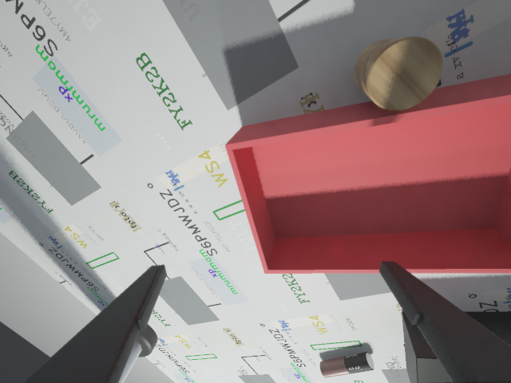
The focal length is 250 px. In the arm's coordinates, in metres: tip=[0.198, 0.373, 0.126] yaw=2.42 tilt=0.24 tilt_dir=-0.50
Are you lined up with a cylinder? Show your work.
Cylinder: at (399, 71)
Where the gripper would land: (291, 180)
Error right in the picture ≈ 0.048 m
Error up in the picture ≈ 0.085 m
Picture right, in the arm's axes = (cos(yaw), sin(yaw)) = (cos(2.42), sin(2.42)) = (-0.751, 0.661)
Picture up, in the arm's axes = (-sin(yaw), cos(yaw)) = (-0.661, -0.751)
Move = error right * picture right + error up * picture up = 0.048 * (-0.751, 0.661) + 0.085 * (-0.661, -0.751) = (-0.092, -0.032) m
Target = tip + move = (0.198, 0.373) + (-0.092, -0.032) = (0.106, 0.341) m
Distance to move = sqrt((-0.092)^2 + (-0.032)^2) = 0.097 m
Lined up (within 0.02 m)? 0.097 >= 0.02, so no
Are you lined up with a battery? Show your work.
Battery: at (346, 365)
Where the gripper would land: (291, 180)
Error right in the picture ≈ 0.085 m
Error up in the picture ≈ -0.241 m
Picture right, in the arm's axes = (cos(yaw), sin(yaw)) = (cos(2.42), sin(2.42)) = (-0.751, 0.661)
Picture up, in the arm's axes = (-sin(yaw), cos(yaw)) = (-0.661, -0.751)
Move = error right * picture right + error up * picture up = 0.085 * (-0.751, 0.661) + (-0.241) * (-0.661, -0.751) = (0.095, 0.237) m
Target = tip + move = (0.198, 0.373) + (0.095, 0.237) = (0.293, 0.610) m
Distance to move = sqrt(0.095^2 + 0.237^2) = 0.255 m
Lined up (within 0.02 m)? 0.255 >= 0.02, so no
